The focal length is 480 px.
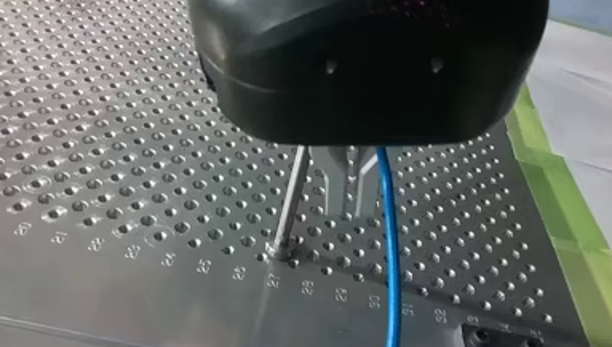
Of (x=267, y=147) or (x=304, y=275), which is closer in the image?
(x=304, y=275)

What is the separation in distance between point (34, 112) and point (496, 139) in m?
0.38

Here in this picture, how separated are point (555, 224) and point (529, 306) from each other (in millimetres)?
96

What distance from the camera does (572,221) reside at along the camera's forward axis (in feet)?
1.24

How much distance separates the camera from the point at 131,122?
357mm

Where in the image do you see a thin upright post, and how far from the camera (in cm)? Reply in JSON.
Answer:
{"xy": [291, 203], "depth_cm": 26.8}

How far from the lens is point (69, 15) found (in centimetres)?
45.8

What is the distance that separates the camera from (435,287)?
0.30m

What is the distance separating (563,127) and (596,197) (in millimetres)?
115

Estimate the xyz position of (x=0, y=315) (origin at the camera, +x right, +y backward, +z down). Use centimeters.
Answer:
(-14.3, -22.7, 6.6)

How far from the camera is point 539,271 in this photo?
1.073ft

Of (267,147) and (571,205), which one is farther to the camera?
(571,205)

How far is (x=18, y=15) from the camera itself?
0.44m

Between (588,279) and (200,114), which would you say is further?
(200,114)

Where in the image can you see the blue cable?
(392, 245)

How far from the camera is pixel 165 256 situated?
0.27 meters

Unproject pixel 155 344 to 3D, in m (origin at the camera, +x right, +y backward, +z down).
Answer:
(-0.072, -0.232, 0.082)

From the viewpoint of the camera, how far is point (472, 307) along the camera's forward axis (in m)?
0.29

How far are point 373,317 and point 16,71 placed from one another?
0.32 m
